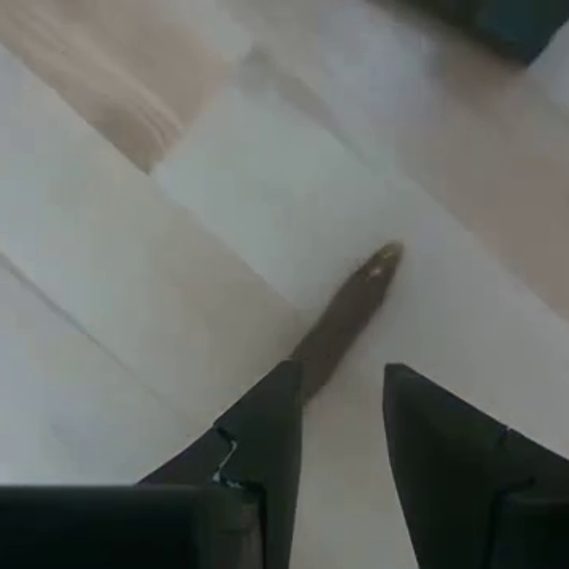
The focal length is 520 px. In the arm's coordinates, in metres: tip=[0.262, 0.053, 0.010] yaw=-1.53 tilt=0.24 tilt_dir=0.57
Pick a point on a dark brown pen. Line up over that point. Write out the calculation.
Dark brown pen: at (344, 319)
Where the gripper would land: (347, 350)
Gap right in the picture ≈ -0.001 m
Gap up in the picture ≈ 0.008 m
Picture right, in the arm's axes = (cos(yaw), sin(yaw)) = (cos(-1.53), sin(-1.53)) = (0.041, -0.999)
Picture up, in the arm's axes = (-sin(yaw), cos(yaw)) = (0.999, 0.041)
Move = gap right * picture right + gap up * picture up = -0.001 * (0.041, -0.999) + 0.008 * (0.999, 0.041) = (0.008, 0.001) m
Goal = tip + move = (0.262, 0.053) + (0.008, 0.001) = (0.270, 0.054) m
Distance to move = sqrt(0.008^2 + 0.001^2) = 0.008 m
Lined up to begin with (within 0.02 m)? 0.008 < 0.02, so yes
